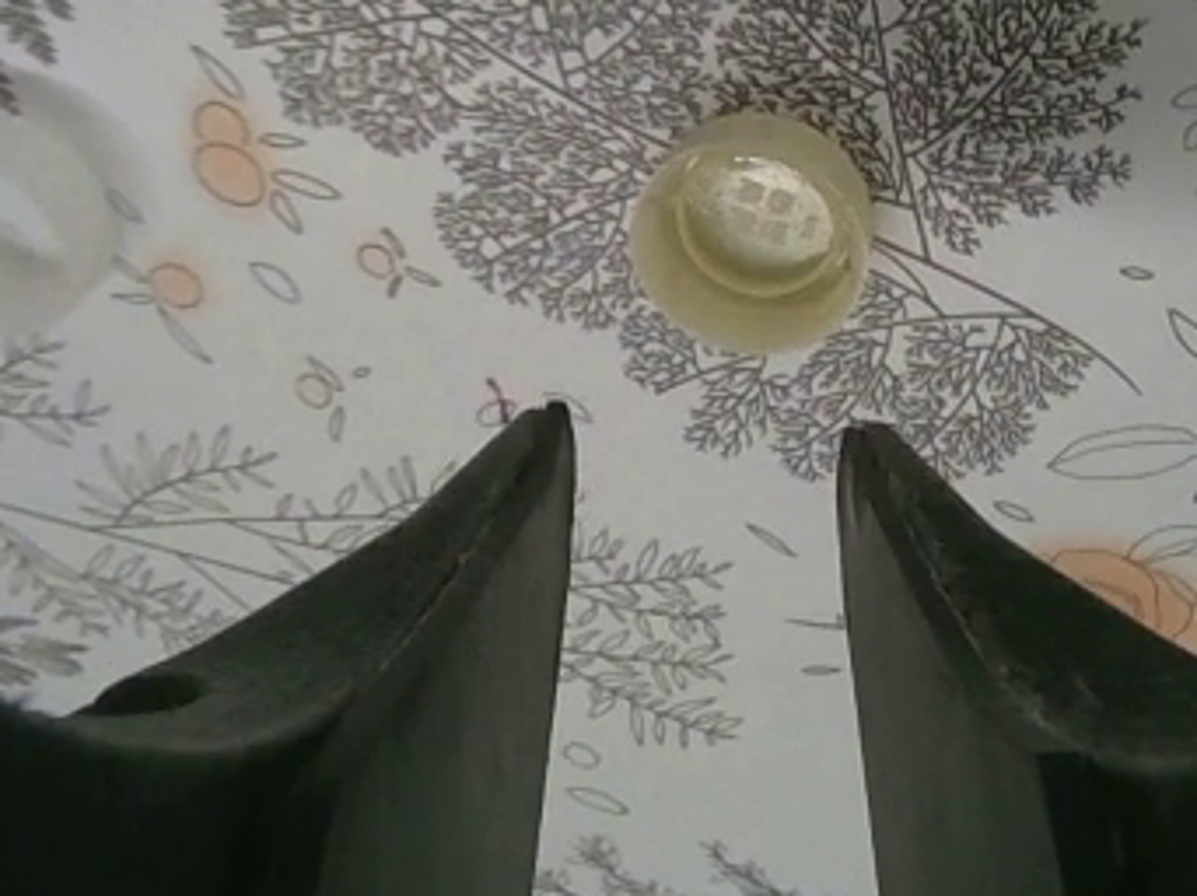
1. From this photo, how wide is the pale yellow cap @ (x=754, y=225)?
a) 0.029 metres
b) 0.042 metres
a
2. the depth at the pale yellow cap @ (x=754, y=225)?
a) 0.091 metres
b) 0.046 metres
c) 0.177 metres
c
